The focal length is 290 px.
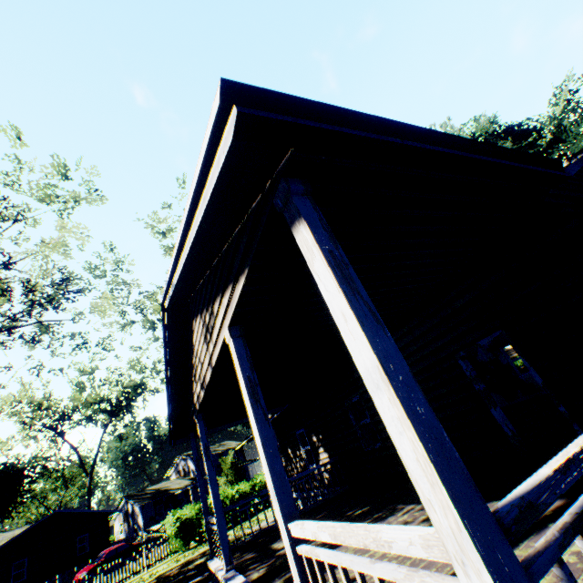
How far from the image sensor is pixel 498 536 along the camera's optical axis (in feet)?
4.23

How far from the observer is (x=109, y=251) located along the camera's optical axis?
775 inches

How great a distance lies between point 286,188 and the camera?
7.45ft

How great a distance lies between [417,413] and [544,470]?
936mm

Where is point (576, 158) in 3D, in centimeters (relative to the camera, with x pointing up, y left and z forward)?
(188, -401, 411)

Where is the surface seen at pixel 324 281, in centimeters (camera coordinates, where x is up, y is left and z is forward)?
(7, -23, 199)

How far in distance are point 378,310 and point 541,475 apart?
438 centimetres

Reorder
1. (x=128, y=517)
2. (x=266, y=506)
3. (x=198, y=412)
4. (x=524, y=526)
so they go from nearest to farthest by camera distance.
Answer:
1. (x=524, y=526)
2. (x=198, y=412)
3. (x=266, y=506)
4. (x=128, y=517)

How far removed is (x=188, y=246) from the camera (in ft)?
11.4

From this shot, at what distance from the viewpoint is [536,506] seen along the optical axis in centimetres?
150

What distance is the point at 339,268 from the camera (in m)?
1.96

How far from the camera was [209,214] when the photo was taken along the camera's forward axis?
2.68 metres

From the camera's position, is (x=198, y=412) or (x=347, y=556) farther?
(x=198, y=412)

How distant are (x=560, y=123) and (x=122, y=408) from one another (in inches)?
2770

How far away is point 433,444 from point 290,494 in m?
2.51

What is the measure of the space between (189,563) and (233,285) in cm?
1857

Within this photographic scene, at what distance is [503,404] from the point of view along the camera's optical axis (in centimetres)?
1511

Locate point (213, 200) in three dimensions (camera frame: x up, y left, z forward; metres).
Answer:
(0.76, 0.66, 2.45)

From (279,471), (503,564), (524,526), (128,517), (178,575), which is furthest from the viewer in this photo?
(128,517)

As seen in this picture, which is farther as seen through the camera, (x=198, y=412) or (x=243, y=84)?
(x=198, y=412)

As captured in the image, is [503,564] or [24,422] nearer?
[503,564]

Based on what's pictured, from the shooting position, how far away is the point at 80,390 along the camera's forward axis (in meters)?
43.8

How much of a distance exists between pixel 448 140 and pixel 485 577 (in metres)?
2.92
